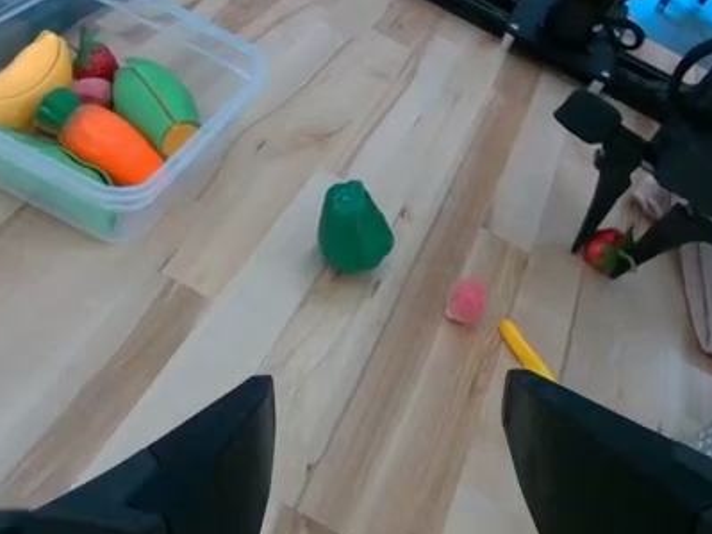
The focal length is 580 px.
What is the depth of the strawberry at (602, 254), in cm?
45.7
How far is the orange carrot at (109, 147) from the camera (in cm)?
36.8
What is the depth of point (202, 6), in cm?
51.9
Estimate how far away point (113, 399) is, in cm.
30.1
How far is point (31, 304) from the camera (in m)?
0.317
